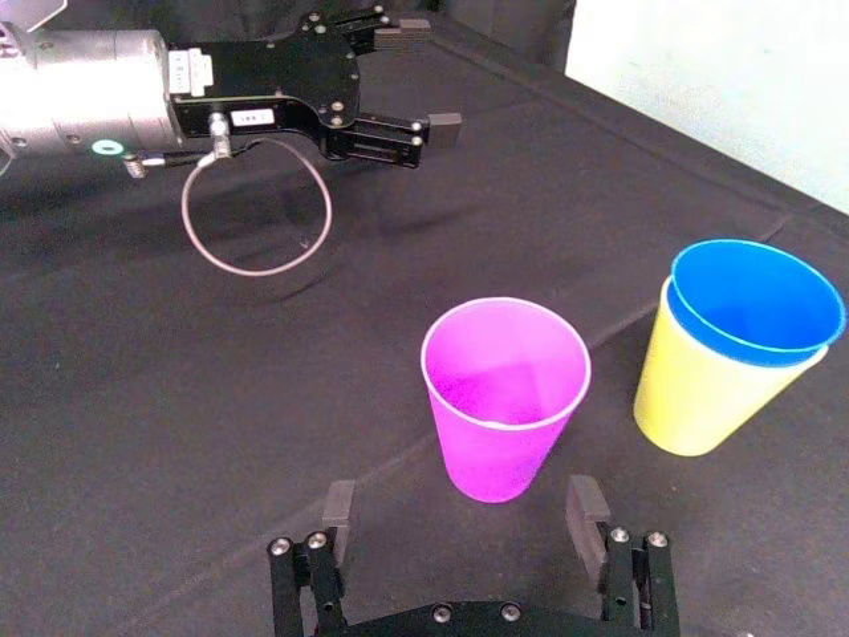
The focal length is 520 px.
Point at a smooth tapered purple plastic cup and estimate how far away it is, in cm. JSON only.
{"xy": [506, 365], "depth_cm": 24.3}
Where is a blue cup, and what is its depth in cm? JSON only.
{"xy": [744, 297], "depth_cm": 23.7}
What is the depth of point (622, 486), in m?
0.249
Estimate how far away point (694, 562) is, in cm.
22.5
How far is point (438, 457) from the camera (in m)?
0.261
